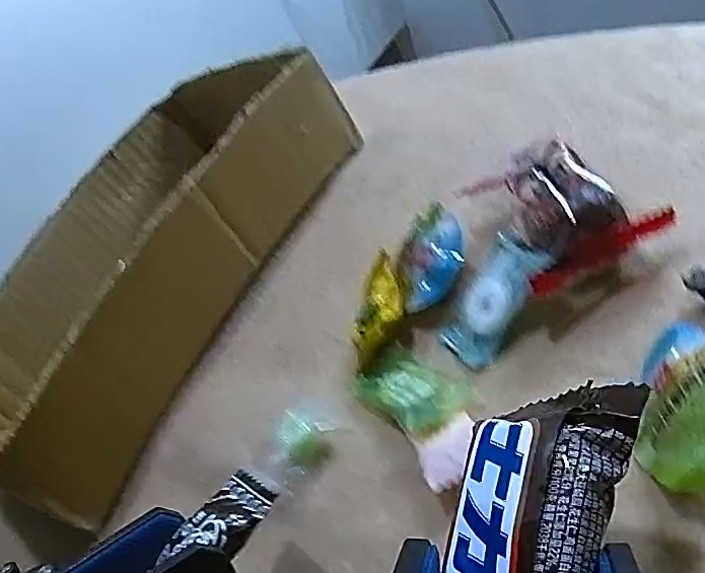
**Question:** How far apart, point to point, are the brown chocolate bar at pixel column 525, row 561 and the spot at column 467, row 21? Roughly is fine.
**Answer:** The distance from the brown chocolate bar at pixel column 525, row 561 to the spot at column 467, row 21 is 80 cm.

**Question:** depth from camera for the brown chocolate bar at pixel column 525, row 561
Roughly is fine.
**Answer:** The brown chocolate bar at pixel column 525, row 561 appears at a camera distance of 10 cm.

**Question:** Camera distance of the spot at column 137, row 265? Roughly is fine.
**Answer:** The spot at column 137, row 265 sits 25 cm from the camera.

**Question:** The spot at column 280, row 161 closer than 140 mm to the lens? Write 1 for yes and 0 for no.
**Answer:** 0

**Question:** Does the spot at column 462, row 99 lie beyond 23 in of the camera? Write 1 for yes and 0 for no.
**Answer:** 0

